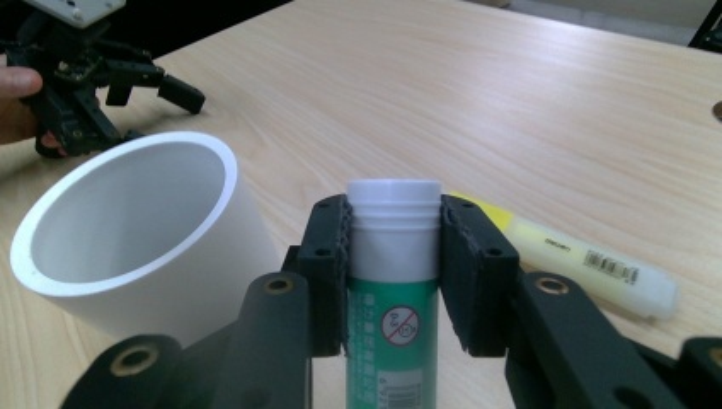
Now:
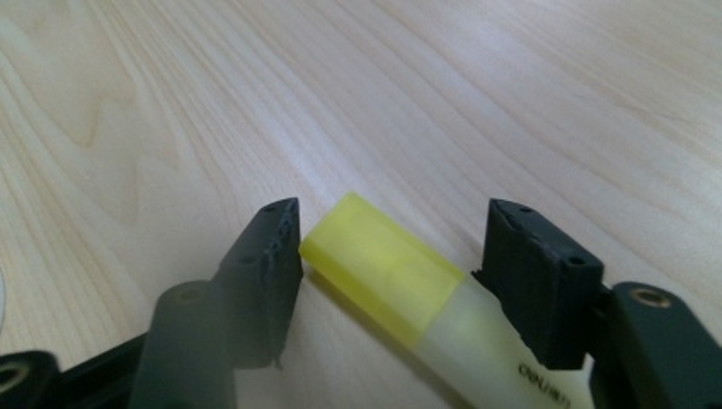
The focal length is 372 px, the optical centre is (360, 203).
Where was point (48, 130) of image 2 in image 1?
[279, 203]
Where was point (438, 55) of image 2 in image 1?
[479, 144]
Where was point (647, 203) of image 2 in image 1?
[608, 201]
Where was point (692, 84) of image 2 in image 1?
[621, 143]
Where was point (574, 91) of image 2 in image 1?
[558, 153]
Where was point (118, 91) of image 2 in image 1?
[309, 180]
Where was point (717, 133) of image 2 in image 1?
[639, 165]
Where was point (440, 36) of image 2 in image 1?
[478, 135]
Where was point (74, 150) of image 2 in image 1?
[296, 211]
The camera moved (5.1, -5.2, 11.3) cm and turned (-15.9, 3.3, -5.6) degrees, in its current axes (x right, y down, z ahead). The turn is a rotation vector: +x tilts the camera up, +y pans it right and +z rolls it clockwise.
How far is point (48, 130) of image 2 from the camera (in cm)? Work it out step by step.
In image 1: (279, 203)
Lens distortion: small
Without the rotation = (279, 203) rotated by (15.9, -3.3, 5.6) degrees = (258, 87)
Disparity in x = 258 - 48 = 210 px
Pixels from centre = 258 - 360 = -102 px
Depth = (focal length * move right - pixels from centre * move ahead) / disparity = (372 * 5.1 - (-102) * 11.3) / 210 = (1897.2 - (-1152.6)) / 210 = 3049.8 / 210 = 14.5 cm
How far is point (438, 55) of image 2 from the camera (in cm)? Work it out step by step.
In image 1: (479, 144)
Lens distortion: small
Without the rotation = (479, 144) rotated by (15.9, -3.3, 5.6) degrees = (475, 45)
Disparity in x = 475 - 438 = 37 px
Pixels from centre = 475 - 360 = 115 px
Depth = (focal length * move right - pixels from centre * move ahead) / disparity = (372 * 5.1 - 115 * 11.3) / 37 = (1897.2 - 1299.5) / 37 = 597.7 / 37 = 16.2 cm
